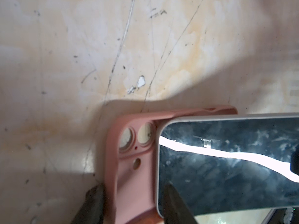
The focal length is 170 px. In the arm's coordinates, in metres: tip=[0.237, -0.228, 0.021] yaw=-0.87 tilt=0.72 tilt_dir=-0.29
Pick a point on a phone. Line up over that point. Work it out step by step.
Phone: pixel (227, 158)
Spot straight below the gripper: (122, 186)
Error right in the image ~ 0.069 m
Error up in the image ~ 0.009 m
Image right, in the arm's axes = (cos(yaw), sin(yaw)) = (cos(-0.87), sin(-0.87)) = (0.645, -0.764)
Image up, in the arm's axes = (-sin(yaw), cos(yaw)) = (0.764, 0.645)
Move = error right * image right + error up * image up = 0.069 * (0.645, -0.764) + 0.009 * (0.764, 0.645) = (0.051, -0.047) m
New position = tip + move = (0.237, -0.228) + (0.051, -0.047) = (0.288, -0.275) m
Distance to move = sqrt(0.051**2 + (-0.047)**2) = 0.069 m
Lined up before the move (within 0.02 m)? 0.069 >= 0.02, so no
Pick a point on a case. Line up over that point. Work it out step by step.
Case: pixel (124, 184)
Spot straight below the gripper: (122, 186)
Error right in the image ~ 0.003 m
Error up in the image ~ 0.000 m
Image right, in the arm's axes = (cos(yaw), sin(yaw)) = (cos(-0.87), sin(-0.87)) = (0.645, -0.764)
Image up, in the arm's axes = (-sin(yaw), cos(yaw)) = (0.764, 0.645)
Move = error right * image right + error up * image up = 0.003 * (0.645, -0.764) + 0.000 * (0.764, 0.645) = (0.002, -0.002) m
New position = tip + move = (0.237, -0.228) + (0.002, -0.002) = (0.239, -0.230) m
Distance to move = sqrt(0.002**2 + (-0.002)**2) = 0.003 m
Lined up before the move (within 0.02 m)? 0.003 < 0.02, so yes
